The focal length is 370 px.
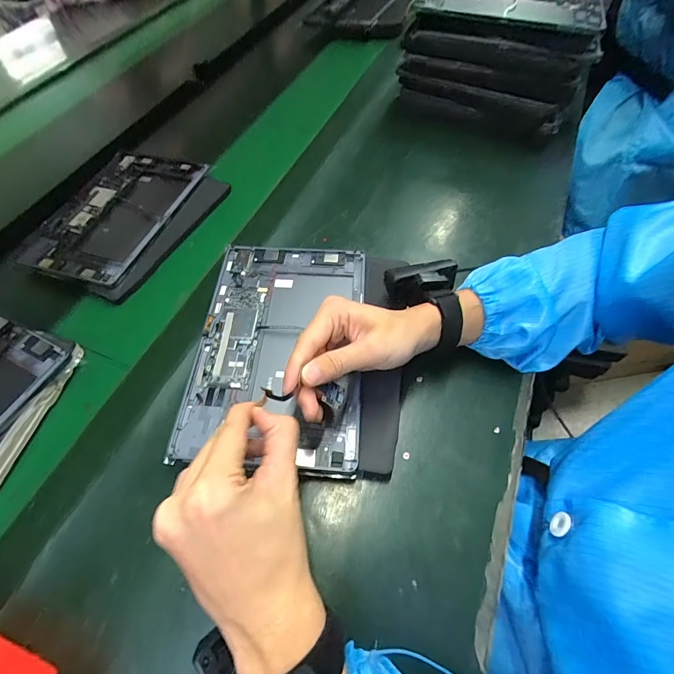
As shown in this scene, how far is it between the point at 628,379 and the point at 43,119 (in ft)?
6.852

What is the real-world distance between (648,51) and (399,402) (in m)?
0.677

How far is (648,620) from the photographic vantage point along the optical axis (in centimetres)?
21.2

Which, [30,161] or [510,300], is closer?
[510,300]

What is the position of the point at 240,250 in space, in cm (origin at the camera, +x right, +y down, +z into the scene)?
(-11.8, -10.5, 45.3)

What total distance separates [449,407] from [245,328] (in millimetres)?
225

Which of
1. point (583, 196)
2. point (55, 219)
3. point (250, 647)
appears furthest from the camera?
point (583, 196)

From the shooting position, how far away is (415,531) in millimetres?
313

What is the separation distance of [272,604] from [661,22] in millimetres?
844

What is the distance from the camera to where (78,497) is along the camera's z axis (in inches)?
12.86

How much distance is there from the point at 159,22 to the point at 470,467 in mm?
1544

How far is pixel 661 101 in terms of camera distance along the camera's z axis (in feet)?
2.069

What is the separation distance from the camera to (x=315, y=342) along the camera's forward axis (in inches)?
11.44

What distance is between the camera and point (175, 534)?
0.181 metres

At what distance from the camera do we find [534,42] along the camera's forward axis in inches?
19.40

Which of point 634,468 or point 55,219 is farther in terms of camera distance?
point 55,219

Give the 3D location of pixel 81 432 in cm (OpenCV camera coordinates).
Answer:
(-25.5, 9.5, 36.2)

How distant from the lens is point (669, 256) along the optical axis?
0.294 metres

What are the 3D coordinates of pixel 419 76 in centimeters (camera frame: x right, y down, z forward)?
(12.4, -39.4, 57.5)

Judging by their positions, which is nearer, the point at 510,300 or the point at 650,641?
the point at 650,641

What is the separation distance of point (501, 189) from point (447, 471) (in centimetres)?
42.6

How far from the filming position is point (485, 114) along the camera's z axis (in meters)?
0.572

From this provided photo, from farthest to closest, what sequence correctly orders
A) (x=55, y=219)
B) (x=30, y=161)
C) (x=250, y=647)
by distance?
(x=30, y=161), (x=55, y=219), (x=250, y=647)
